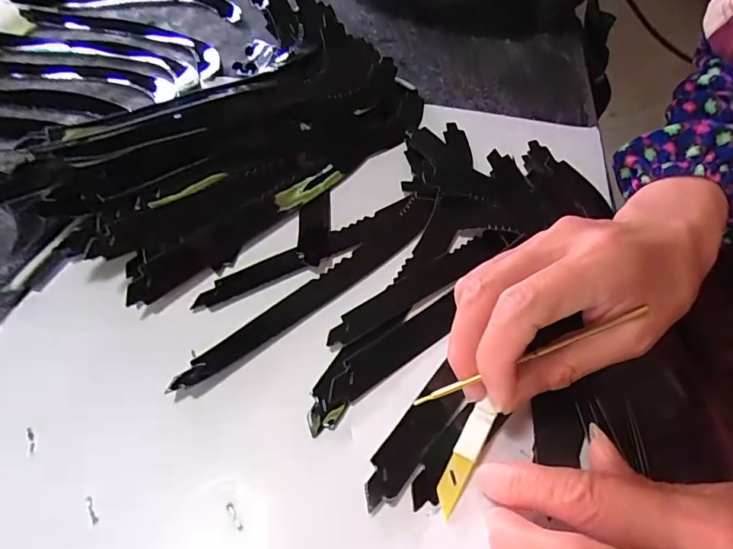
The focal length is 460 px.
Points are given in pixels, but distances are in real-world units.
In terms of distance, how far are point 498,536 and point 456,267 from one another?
139 millimetres

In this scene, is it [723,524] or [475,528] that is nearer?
[723,524]

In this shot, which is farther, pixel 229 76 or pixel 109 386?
pixel 229 76

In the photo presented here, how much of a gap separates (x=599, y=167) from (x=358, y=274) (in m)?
0.24

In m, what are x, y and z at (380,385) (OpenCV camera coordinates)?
(0.008, 0.052, 0.214)

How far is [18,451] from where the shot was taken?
0.21 metres

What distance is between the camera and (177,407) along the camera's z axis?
0.21 meters

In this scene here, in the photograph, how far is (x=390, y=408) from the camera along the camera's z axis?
0.21m

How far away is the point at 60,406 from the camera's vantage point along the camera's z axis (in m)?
0.22

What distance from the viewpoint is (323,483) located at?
19.0cm

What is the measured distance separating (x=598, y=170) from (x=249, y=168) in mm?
272

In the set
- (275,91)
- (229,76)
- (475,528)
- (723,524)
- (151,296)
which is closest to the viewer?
(723,524)

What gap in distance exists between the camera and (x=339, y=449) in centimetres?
19.8

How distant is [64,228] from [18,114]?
15.9cm

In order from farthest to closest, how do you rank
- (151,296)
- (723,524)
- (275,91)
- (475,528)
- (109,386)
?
(275,91)
(151,296)
(109,386)
(475,528)
(723,524)

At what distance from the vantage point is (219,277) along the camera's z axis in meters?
0.26

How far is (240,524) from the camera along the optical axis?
0.18 m

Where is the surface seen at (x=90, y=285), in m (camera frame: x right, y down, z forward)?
(-0.143, 0.006, 0.263)

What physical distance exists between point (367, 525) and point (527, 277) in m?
0.12

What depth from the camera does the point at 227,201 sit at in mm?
273

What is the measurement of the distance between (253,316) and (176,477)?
79mm

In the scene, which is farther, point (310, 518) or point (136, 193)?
point (136, 193)

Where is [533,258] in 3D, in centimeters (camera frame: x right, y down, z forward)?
(6.8, -0.7, 18.1)
